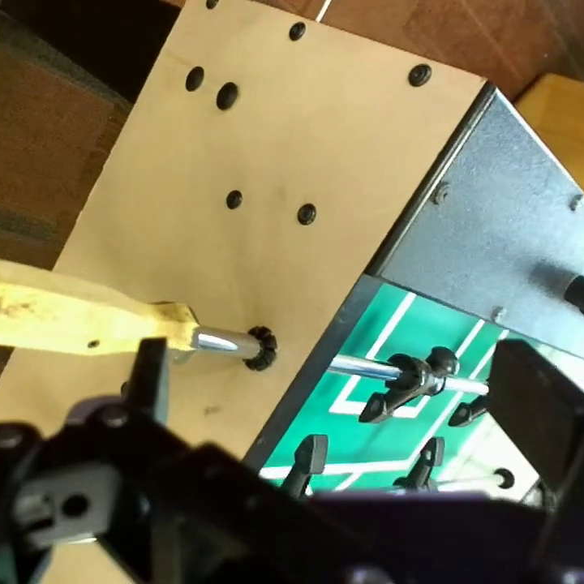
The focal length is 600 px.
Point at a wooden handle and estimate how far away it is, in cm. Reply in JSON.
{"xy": [25, 307], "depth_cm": 25.5}
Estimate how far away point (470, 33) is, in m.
1.779
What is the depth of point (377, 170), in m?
0.353
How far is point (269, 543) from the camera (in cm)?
7.7
